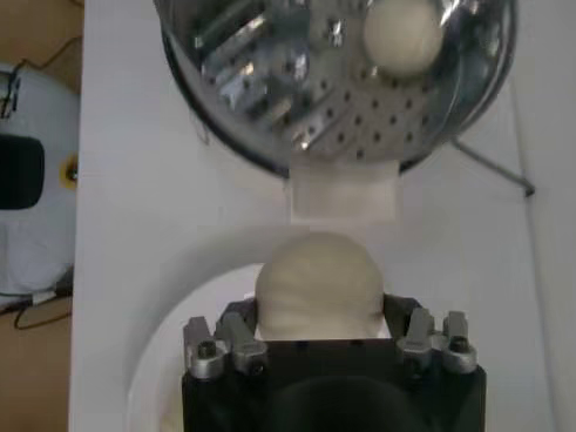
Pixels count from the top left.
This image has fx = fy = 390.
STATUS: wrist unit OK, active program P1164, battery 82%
What's the as-the-crow-flies distance from the bun at 320,283 to the surface at 569,274?
442 mm.

delta depth the surface at 569,274 vs the bun at 320,283?
260 mm.

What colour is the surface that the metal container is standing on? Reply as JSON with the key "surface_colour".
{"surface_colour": "white"}

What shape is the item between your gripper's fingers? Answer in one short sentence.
It is rounded, with a domed top.

What's the z-distance of the surface at 548,164 from the camera?
518 mm.

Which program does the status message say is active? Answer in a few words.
Program P1164

What depth would a depth sensor at the camera report for the surface at 180,325?
430 mm.

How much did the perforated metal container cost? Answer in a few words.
Can't tell from the photo.

